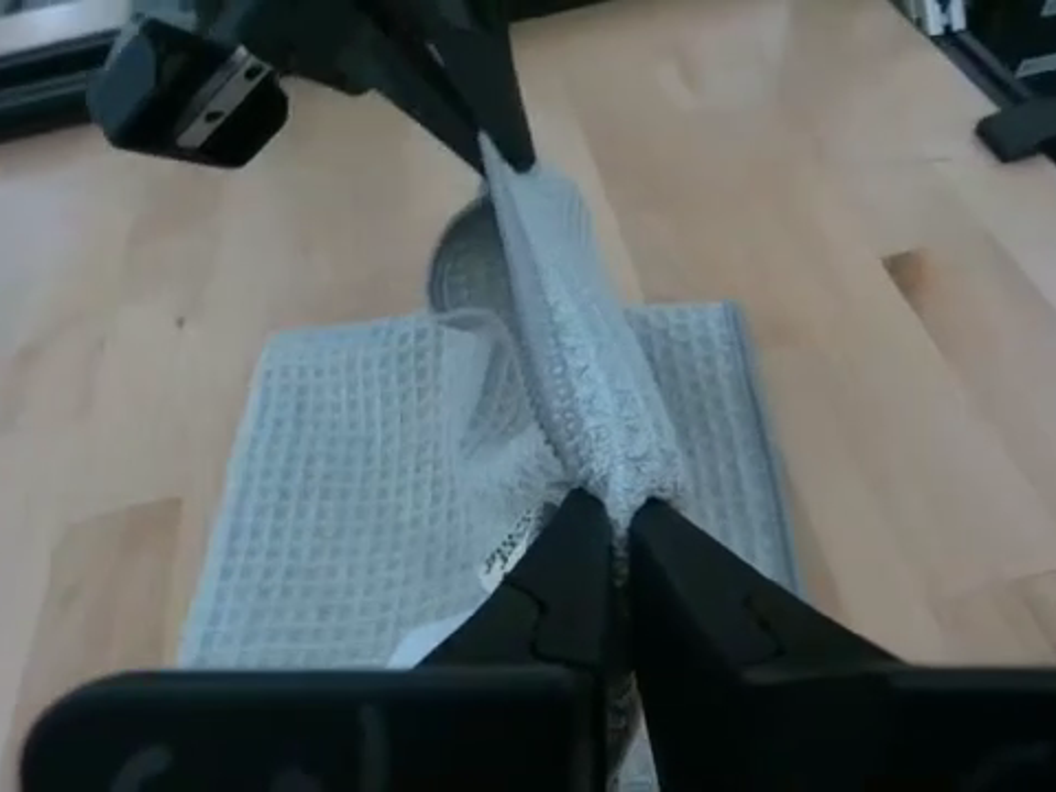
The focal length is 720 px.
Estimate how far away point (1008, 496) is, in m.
0.217
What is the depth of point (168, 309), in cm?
32.0
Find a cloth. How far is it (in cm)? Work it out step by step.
Position in the image: (434, 419)
Endpoints: (236, 439), (747, 347)
Size in pixels = √((747 − 236)² + (439 − 347)²) = 519 px
Actual size ≈ 19.5 cm
Depth = focal length × actual size / size in pixels = 720 × 19.5 / 519 = 27.1 cm
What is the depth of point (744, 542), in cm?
21.9
